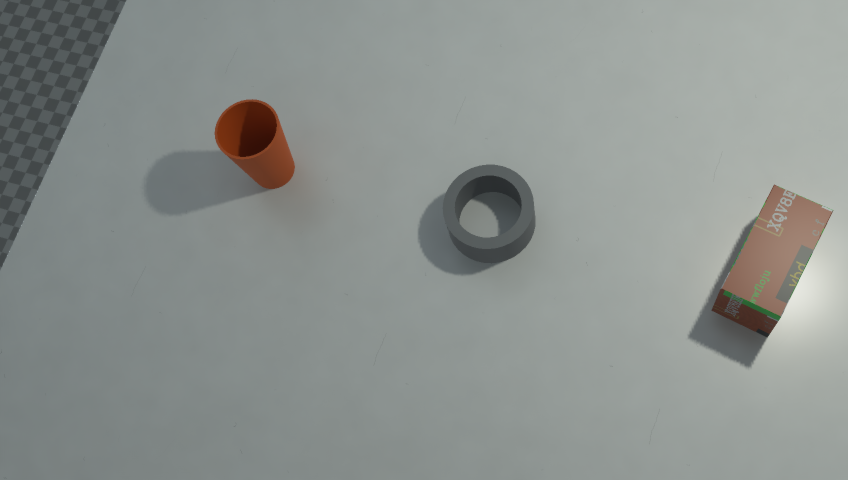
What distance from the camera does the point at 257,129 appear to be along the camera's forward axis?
1211 mm

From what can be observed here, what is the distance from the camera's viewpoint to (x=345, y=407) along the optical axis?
113.1 cm

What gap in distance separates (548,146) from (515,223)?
132 mm

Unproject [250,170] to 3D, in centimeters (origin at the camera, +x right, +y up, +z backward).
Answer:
(-20.2, 8.1, -117.4)

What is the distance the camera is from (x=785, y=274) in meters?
1.033

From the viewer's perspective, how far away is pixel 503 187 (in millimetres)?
1176

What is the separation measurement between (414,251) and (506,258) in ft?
0.359

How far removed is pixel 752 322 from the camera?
1.074 meters

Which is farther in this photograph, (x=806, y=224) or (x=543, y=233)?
(x=543, y=233)

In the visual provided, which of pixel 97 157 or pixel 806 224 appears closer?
pixel 806 224

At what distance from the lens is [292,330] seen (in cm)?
117.2

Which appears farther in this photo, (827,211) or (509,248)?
(509,248)

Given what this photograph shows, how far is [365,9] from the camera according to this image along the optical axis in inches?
51.74

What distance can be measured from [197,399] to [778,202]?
0.679 m

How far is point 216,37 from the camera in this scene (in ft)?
4.369

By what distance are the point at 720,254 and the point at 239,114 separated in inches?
22.59

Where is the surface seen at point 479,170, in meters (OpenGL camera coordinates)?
(0.064, 0.080, -1.157)
